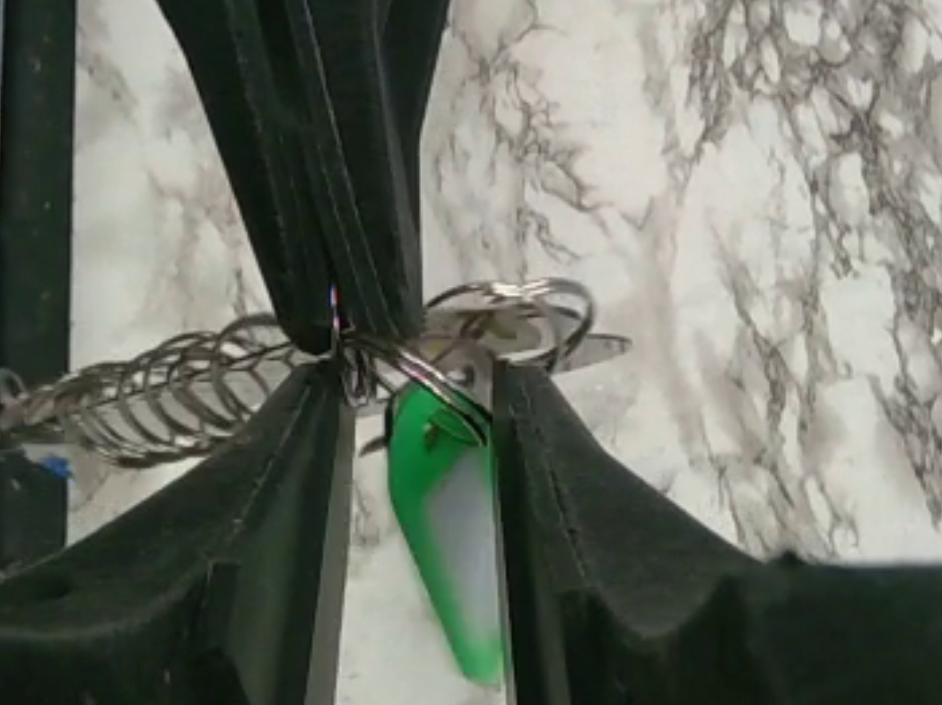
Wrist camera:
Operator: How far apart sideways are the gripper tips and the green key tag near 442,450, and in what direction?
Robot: It's 0.2 cm to the right.
